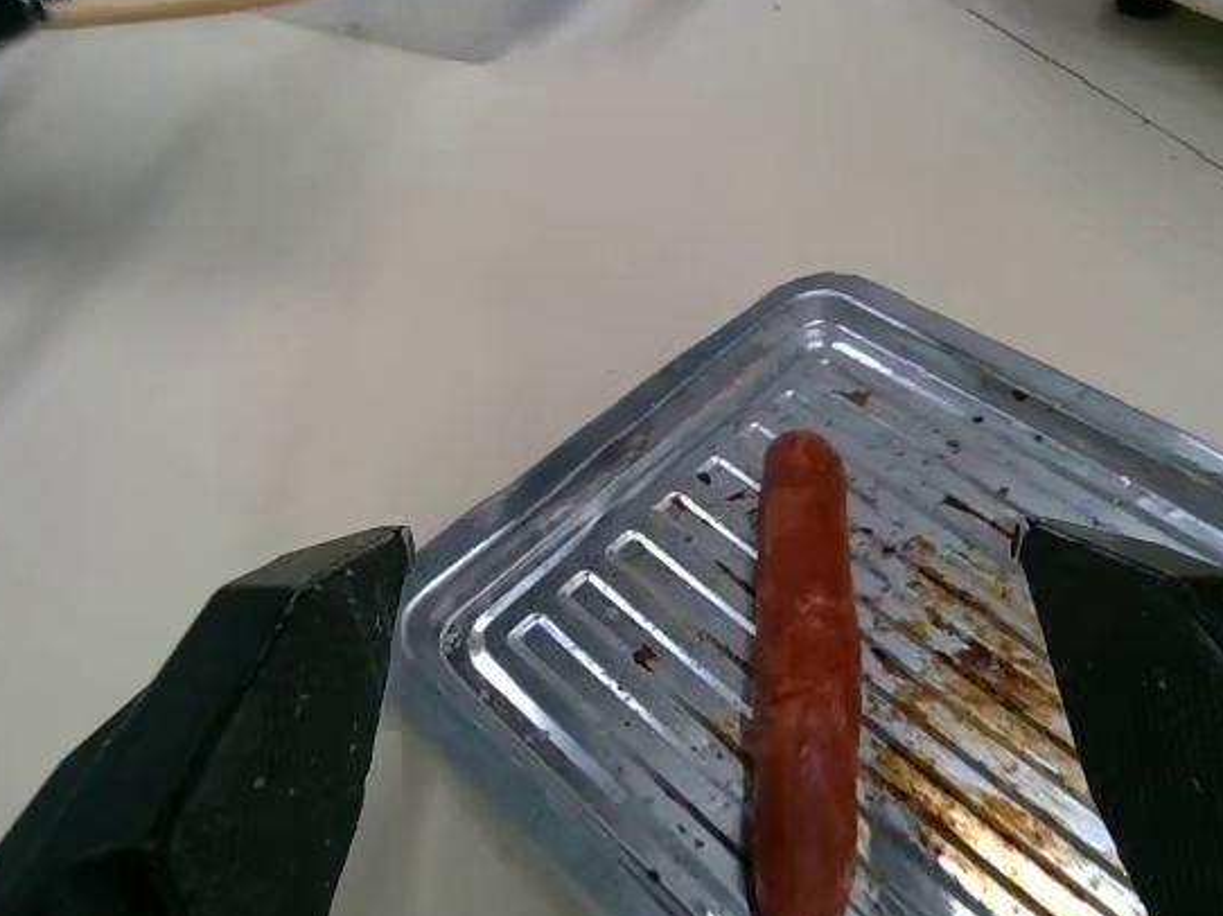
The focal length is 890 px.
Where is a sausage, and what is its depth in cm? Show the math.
Pixel: (797, 680)
Edges: (754, 698), (860, 698)
Apparent span = 860 - 754 = 106 px
Physical span ≈ 1.8 cm
Distance = focal length * physical span / apparent span = 890 * 1.8 / 106 = 15.1 cm
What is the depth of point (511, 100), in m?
0.307
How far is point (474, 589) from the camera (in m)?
0.172
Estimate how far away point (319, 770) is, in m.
0.073
